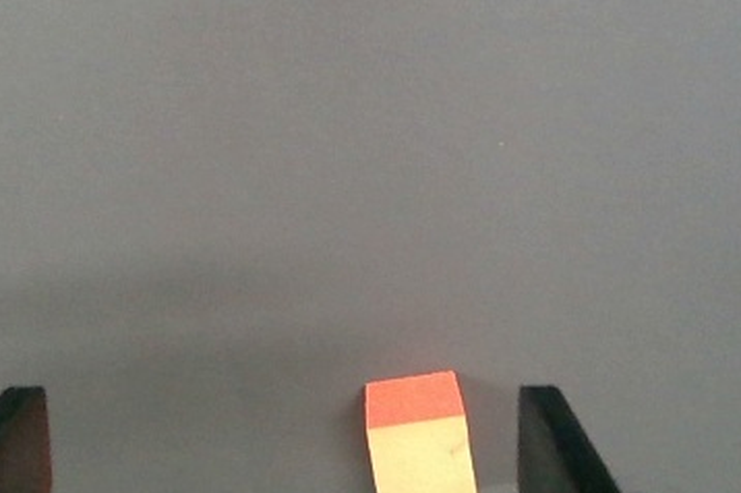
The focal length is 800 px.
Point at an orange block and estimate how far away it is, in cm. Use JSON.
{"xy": [412, 413], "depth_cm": 49.5}
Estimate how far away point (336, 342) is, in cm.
53.8
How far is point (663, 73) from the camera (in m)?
0.500
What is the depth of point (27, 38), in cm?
51.5
